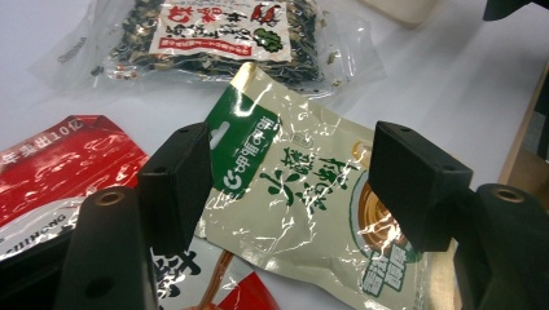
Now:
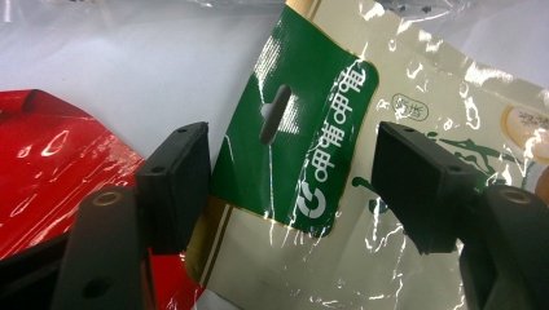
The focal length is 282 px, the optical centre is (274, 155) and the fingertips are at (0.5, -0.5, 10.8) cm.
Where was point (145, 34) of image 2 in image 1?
[160, 96]
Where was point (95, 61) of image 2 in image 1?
[132, 108]
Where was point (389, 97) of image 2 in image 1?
[288, 134]
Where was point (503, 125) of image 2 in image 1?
[353, 151]
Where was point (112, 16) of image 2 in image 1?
[144, 87]
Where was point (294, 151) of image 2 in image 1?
[227, 155]
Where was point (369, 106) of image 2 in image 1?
[275, 137]
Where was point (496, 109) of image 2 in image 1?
[350, 142]
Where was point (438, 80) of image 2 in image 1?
[320, 127]
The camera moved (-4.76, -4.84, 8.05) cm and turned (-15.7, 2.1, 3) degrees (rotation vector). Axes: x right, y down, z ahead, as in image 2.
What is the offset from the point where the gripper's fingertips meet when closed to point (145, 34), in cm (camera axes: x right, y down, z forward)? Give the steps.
Same point in image 1: (160, 96)
Lens distortion: small, but the point shifts too little to triangulate reliably
Depth by eye ≈ 12.0 cm
Right of the camera = (x − centre x) × depth / focal length = (145 − 274) × 12.0 / 282 = -5.5 cm
Down from the camera = (y − centre y) × depth / focal length = (34 − 155) × 12.0 / 282 = -5.1 cm
Offset = (right, down, depth) − fingertips = (-5.5, -5.1, 12.0) − (0.5, -0.5, 10.8) = (-6.0, -4.6, 1.2) cm
Would closing now pinch that exact spot? no
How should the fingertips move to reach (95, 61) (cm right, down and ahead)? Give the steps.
Same point in image 1: (132, 108)
Lens distortion: small
With the camera's turn undone = (132, 108) rotated by (15.7, -2.1, -3) degrees = (101, 30)
Shift in y = 30 − 61 = -31 px
Pixels from centre = 30 − 155 = -125 px
Depth = (focal length × move down − pixels from centre × move ahead) / shift = (282 × (-4.84) − (-125) × 8.05) / (-31) = (-1364.88 − (-1006.25)) / (-31) = -358.63 / (-31) = 11.6 cm
Right of the camera = (x − centre x) × depth / focal length = (95 − 274) × 11.6 / 282 = -7.4 cm
Down from the camera = (y − centre y) × depth / focal length = (61 − 155) × 11.6 / 282 = -3.9 cm
Offset = (right, down, depth) − fingertips = (-7.4, -3.9, 11.6) − (0.5, -0.5, 10.8) = (-7.9, -3.4, 0.8) cm
Would closing now pinch that exact spot? no
